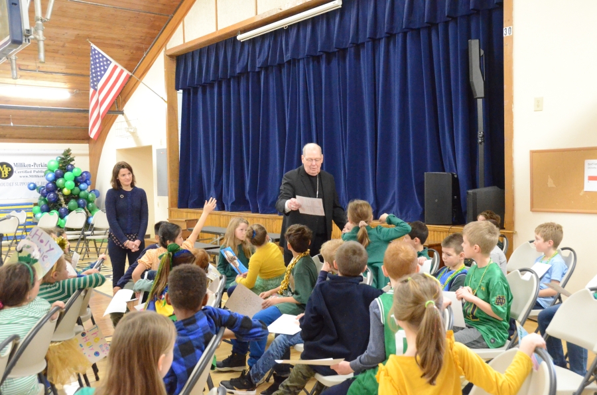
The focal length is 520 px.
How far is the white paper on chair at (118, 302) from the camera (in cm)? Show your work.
Edge pixels: (103, 315), (133, 291)
Real size: about 20.6 cm
Size in pixels = sqrt((133 - 103)^2 + (315 - 291)^2) = 38 px
Distance from the camera = focal length * real size / size in pixels = 520 * 20.6 / 38 = 281.9 cm
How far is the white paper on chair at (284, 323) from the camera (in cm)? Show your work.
Edge pixels: (267, 326), (301, 329)
Real size: about 16.1 cm
Size in pixels = sqrt((301 - 267)^2 + (329 - 326)^2) = 34 px
Distance from the camera = focal length * real size / size in pixels = 520 * 16.1 / 34 = 246.2 cm
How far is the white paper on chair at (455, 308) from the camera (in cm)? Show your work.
Edge pixels: (449, 291), (462, 327)
Real size: about 16.2 cm
Size in pixels = sqrt((462 - 449)^2 + (327 - 291)^2) = 38 px
Distance from the camera = focal length * real size / size in pixels = 520 * 16.2 / 38 = 221.7 cm
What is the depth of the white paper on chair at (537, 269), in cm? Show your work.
Edge pixels: (522, 278), (550, 265)
Real size: about 19.1 cm
Size in pixels = sqrt((550 - 522)^2 + (278 - 265)^2) = 31 px
Distance from the camera = focal length * real size / size in pixels = 520 * 19.1 / 31 = 320.4 cm
